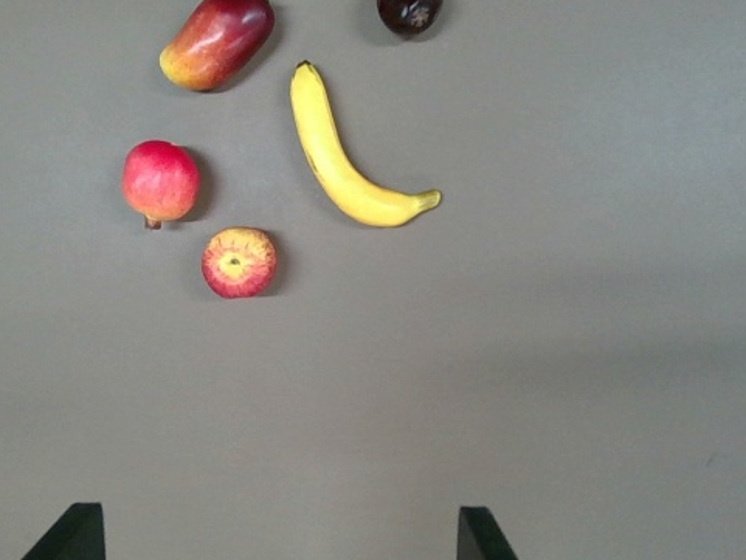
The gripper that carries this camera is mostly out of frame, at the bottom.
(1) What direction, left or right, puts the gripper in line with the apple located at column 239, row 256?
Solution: left
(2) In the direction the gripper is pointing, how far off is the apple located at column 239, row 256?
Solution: around 426 millimetres
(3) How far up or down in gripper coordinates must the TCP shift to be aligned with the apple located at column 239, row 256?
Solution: up: 77 millimetres
